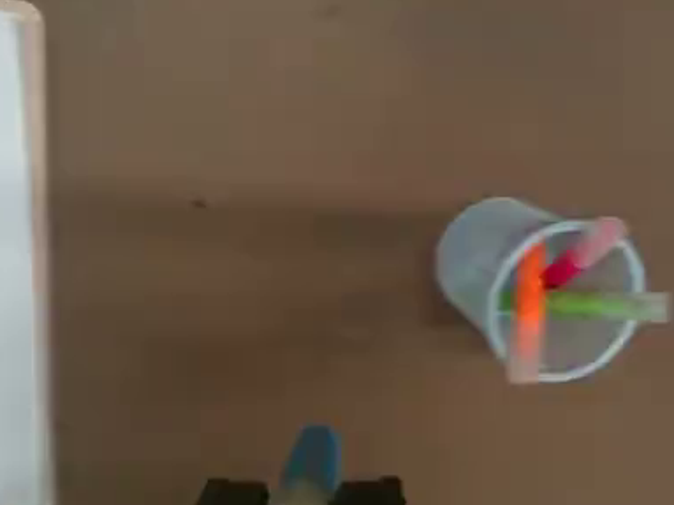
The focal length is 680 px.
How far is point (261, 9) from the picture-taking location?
0.382 metres

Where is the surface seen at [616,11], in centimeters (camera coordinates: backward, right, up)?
(-42.1, 17.0, 14.6)

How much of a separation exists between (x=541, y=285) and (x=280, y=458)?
0.206 meters

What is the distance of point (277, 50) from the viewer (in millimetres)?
388

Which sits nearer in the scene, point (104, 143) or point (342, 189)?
point (104, 143)

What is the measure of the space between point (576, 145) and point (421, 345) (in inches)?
6.41

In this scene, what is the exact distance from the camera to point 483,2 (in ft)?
1.326

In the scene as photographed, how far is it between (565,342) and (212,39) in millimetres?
258

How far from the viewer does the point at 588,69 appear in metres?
0.426

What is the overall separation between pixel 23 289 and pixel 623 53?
0.388m

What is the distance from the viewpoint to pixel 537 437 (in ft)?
1.597

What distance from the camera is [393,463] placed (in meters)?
0.469

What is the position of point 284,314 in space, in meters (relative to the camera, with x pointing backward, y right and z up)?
(-0.427, -0.033, -0.039)

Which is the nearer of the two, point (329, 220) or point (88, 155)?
point (88, 155)

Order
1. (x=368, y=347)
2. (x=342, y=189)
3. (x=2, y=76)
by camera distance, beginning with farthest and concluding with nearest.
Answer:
(x=368, y=347), (x=342, y=189), (x=2, y=76)

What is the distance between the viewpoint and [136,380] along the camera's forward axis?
1.374ft

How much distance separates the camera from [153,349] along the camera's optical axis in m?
0.416

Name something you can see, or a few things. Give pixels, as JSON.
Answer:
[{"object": "clear cup", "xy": [551, 294]}, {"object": "blue pen", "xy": [307, 463]}]
